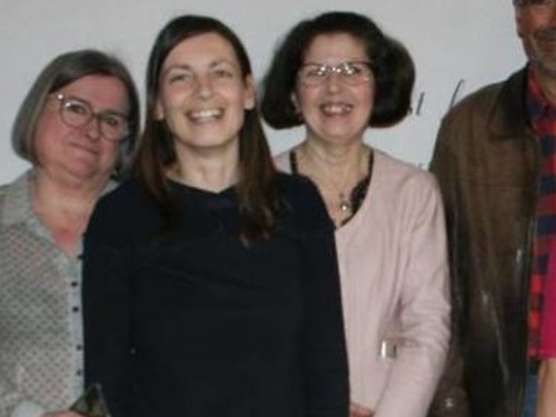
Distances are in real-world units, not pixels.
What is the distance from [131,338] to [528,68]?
1.08m

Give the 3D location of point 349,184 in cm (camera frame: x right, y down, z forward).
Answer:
(15, -5, 218)

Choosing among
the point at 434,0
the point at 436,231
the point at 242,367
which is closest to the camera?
the point at 242,367

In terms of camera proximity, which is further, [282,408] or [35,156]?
[35,156]

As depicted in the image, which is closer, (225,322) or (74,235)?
(225,322)

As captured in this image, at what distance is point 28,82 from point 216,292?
100 centimetres

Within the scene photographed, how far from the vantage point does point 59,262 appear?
2127 millimetres

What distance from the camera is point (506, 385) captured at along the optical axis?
2.19 meters

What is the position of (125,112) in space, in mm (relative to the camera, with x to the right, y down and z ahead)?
(-307, -195, 2269)

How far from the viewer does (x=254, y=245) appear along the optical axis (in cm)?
187

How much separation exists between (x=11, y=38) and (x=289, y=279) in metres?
1.08

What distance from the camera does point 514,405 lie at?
86.0 inches

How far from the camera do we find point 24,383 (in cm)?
211

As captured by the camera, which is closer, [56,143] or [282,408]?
[282,408]

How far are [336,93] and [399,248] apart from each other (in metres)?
0.33

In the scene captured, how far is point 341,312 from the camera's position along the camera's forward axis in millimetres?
1907

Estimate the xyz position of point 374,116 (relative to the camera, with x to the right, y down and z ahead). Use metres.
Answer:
(0.22, -0.20, 2.36)

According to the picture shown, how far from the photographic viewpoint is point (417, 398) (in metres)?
2.04

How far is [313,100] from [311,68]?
0.06 meters

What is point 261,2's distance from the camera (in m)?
2.64

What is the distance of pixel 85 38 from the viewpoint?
2624mm

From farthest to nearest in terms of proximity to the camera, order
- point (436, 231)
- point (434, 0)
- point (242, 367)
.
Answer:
point (434, 0), point (436, 231), point (242, 367)

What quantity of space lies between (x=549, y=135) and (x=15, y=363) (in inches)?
46.8
